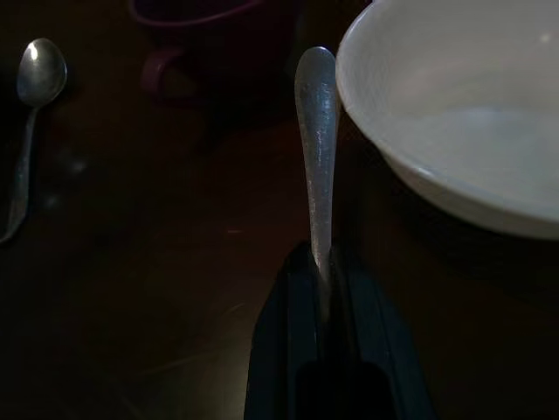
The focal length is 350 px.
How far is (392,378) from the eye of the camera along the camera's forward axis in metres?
0.06

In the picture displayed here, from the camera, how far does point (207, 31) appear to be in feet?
0.51

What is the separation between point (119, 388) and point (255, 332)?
0.293 ft

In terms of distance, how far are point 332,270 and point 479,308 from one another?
0.207 feet

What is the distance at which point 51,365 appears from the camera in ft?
0.47

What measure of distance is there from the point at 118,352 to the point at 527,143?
0.19m

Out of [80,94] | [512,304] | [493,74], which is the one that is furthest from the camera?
[80,94]

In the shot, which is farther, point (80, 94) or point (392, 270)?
point (80, 94)

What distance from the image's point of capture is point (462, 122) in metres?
0.16

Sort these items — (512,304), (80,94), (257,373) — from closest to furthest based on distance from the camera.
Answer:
(257,373) < (512,304) < (80,94)

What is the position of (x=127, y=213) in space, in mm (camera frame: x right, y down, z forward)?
(-76, 6, 180)

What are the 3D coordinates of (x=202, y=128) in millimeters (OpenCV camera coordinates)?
(-44, -42, 203)

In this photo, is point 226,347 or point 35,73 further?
point 35,73

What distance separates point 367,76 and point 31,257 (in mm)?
179

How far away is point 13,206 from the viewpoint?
0.658ft

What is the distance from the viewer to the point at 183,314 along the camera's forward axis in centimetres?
14.3

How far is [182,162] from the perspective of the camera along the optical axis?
7.58 inches

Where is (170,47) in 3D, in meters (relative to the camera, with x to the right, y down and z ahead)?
(-0.050, -0.071, 0.164)

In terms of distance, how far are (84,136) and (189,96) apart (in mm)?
74

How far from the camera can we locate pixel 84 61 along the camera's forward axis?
0.27 meters

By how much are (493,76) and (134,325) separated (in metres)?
0.19

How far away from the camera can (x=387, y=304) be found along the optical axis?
0.08 m
